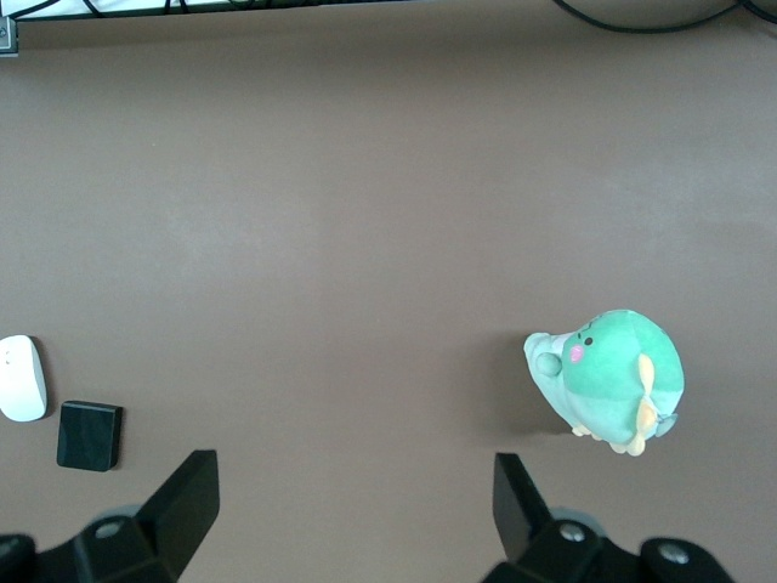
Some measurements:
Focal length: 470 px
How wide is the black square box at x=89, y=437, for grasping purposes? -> 7.8 cm
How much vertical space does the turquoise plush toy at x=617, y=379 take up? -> 18.9 cm
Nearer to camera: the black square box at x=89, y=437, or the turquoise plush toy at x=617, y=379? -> the turquoise plush toy
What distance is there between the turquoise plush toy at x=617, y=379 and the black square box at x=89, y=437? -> 63.2 cm
